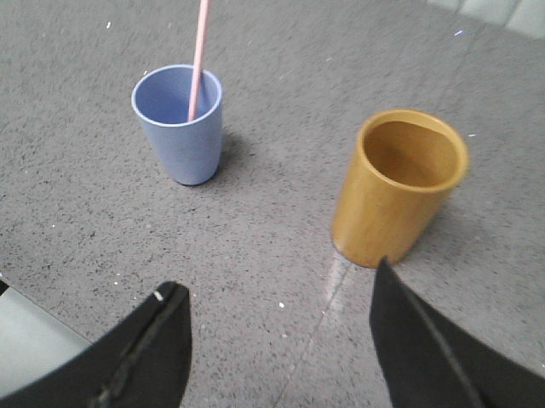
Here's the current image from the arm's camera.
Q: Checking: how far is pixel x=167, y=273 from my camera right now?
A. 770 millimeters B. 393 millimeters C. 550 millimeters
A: B.
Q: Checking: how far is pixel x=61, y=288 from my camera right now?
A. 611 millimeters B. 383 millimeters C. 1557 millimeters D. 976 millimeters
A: B.
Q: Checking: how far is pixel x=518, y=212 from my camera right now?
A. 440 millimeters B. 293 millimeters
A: A.
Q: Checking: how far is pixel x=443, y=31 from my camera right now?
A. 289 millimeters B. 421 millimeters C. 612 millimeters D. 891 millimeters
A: C.
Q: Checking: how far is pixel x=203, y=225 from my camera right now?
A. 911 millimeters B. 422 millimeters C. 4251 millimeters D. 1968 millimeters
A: B.
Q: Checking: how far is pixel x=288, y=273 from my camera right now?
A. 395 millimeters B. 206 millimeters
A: A.
